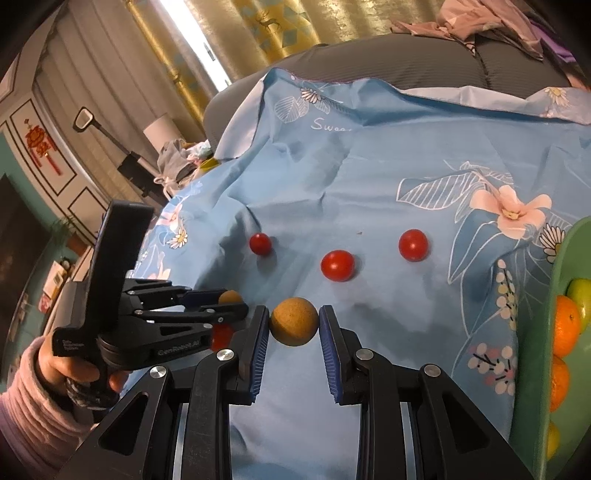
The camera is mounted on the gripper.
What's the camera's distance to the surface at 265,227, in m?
0.294 metres, roughly.
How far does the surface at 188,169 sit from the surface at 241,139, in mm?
About 230 millimetres.
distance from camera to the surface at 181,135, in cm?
99.1 centimetres.
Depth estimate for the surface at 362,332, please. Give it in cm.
Roughly 16.5 centimetres.
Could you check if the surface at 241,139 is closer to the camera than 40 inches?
yes
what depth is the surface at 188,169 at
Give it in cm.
Approximately 64.8 centimetres.
